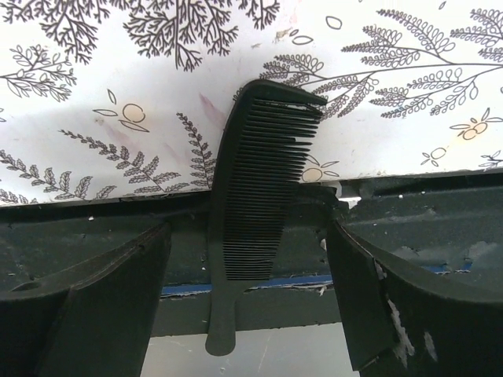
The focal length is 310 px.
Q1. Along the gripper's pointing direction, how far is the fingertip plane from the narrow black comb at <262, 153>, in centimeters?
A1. about 0.7 centimeters

